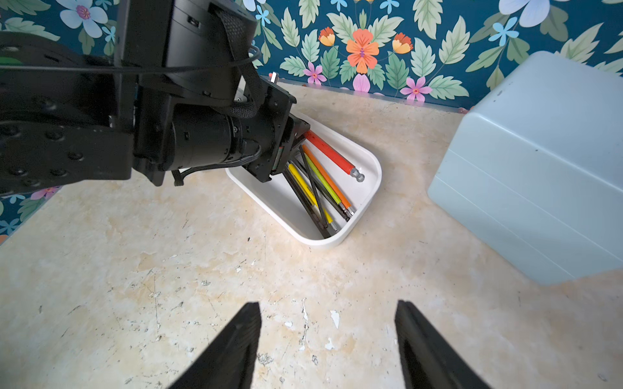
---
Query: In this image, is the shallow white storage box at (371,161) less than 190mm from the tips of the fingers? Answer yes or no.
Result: No
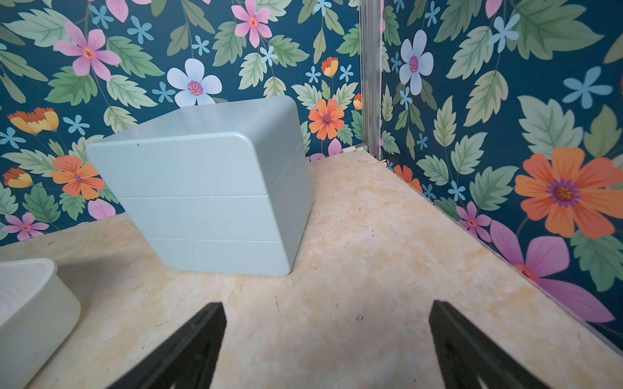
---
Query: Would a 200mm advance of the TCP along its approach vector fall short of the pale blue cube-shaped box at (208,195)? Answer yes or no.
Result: No
